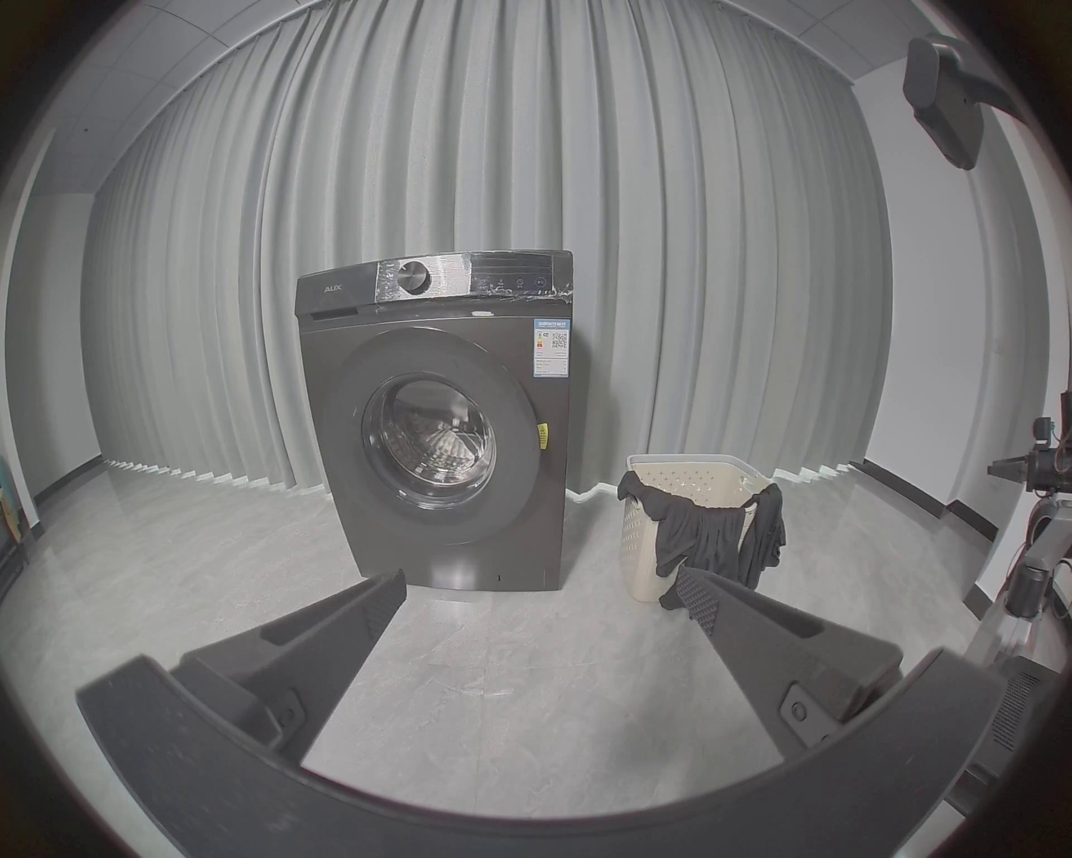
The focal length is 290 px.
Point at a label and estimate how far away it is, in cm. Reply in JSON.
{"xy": [549, 332], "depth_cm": 52.6}
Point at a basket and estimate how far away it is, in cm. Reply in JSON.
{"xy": [712, 481], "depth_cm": 82.8}
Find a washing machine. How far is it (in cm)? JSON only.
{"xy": [437, 362], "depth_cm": 50.9}
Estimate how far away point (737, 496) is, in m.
0.762
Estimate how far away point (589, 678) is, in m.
0.512
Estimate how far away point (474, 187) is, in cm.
85.1
